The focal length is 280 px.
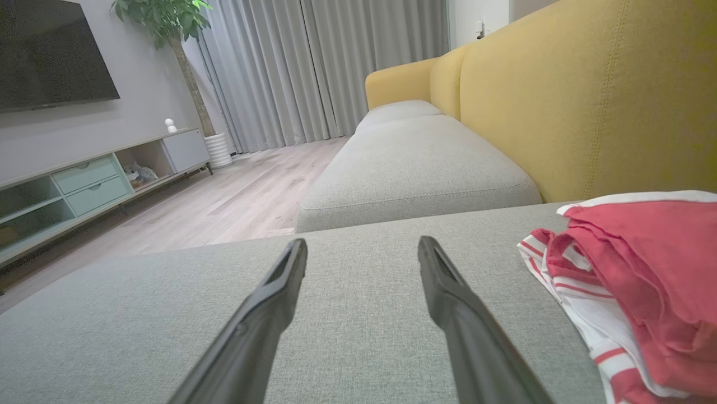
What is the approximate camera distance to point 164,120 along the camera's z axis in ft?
8.91

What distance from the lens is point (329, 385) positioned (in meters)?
0.19

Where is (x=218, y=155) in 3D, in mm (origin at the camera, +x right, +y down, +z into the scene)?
(-1589, -782, 3116)

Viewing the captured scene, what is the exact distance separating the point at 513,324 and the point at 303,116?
3.78 metres

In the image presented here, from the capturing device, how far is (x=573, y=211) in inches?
8.65

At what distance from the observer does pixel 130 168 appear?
2.27 meters

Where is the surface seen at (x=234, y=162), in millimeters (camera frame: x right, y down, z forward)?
(-1528, -767, 3395)

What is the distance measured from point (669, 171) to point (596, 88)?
18.7 centimetres

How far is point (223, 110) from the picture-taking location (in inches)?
143.36

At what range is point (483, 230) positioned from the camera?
34.8cm

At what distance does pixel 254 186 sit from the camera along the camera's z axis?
7.205 ft

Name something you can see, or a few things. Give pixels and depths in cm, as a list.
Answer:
- garment (645,292): 15.3 cm
- TV cabinet (89,184): 174.9 cm

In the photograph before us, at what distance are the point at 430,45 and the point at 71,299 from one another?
11.983 feet

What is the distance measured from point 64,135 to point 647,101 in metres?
2.99

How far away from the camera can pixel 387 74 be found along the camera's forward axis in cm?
265.0

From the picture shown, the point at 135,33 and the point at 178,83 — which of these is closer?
the point at 135,33

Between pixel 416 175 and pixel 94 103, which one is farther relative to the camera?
pixel 94 103
